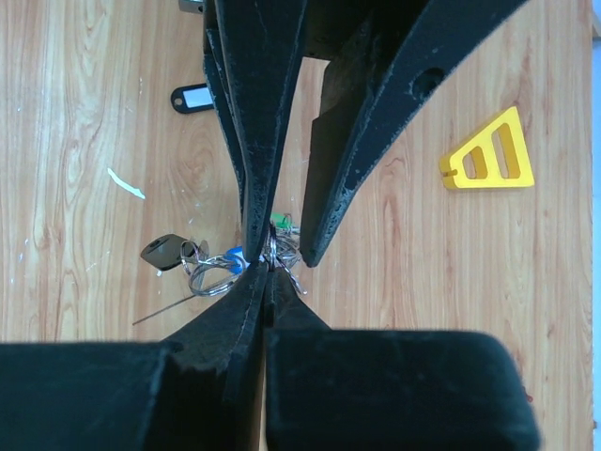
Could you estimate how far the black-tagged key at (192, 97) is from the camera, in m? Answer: Depth: 0.320 m.
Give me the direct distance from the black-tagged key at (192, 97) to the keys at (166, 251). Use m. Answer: I'd say 0.125 m.
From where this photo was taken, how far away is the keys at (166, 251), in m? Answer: Roughly 0.308 m.
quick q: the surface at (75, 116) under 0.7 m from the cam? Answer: yes
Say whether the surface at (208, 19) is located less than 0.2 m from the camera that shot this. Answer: yes
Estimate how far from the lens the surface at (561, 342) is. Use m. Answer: 0.529 m.
